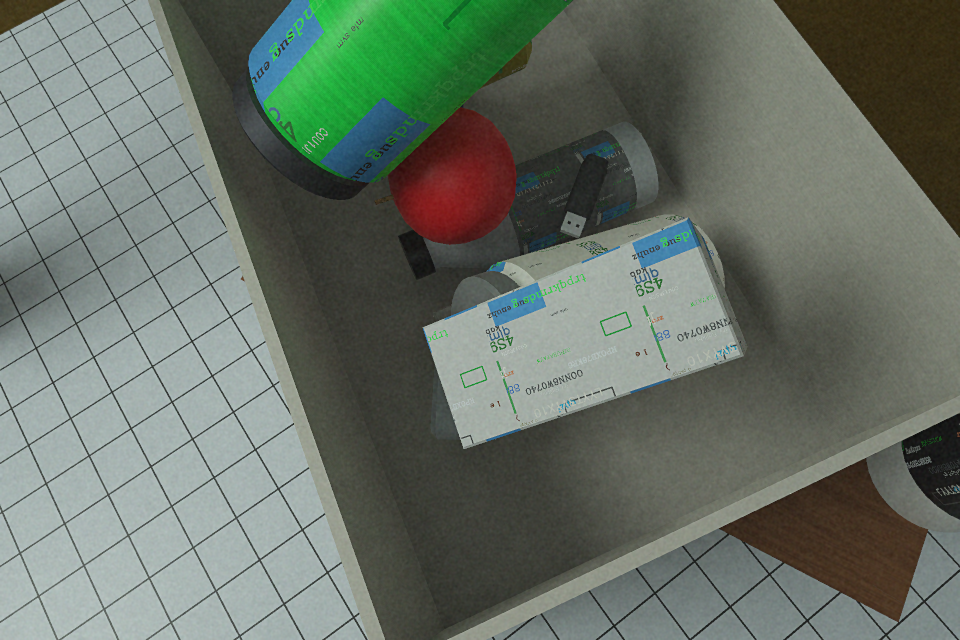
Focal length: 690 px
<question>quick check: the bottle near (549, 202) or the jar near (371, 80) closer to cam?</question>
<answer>jar</answer>
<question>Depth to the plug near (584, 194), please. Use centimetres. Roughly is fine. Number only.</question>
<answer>40</answer>
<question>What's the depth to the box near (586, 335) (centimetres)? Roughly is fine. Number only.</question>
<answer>23</answer>
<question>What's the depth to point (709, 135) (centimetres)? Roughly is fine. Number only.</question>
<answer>40</answer>
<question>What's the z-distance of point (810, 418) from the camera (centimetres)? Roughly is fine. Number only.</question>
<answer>41</answer>
